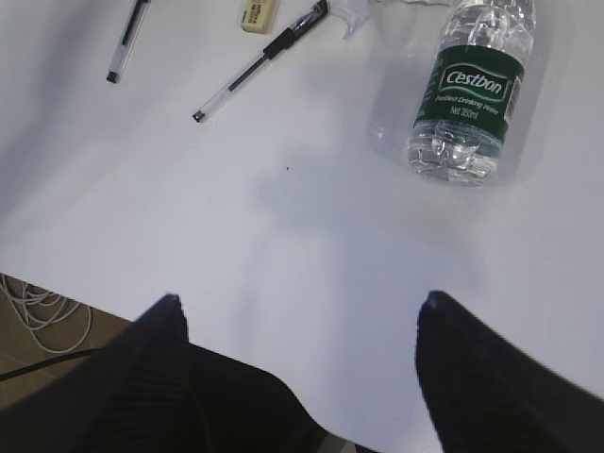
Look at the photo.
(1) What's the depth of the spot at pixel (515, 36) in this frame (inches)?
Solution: about 12.1in
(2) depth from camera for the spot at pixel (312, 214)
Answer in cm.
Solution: about 37.0cm
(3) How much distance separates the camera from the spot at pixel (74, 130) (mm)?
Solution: about 438mm
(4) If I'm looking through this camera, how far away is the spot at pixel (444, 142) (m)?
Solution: about 0.301m
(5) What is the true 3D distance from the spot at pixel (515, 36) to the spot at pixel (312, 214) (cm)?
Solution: about 18.8cm
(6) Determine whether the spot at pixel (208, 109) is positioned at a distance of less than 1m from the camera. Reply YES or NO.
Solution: YES
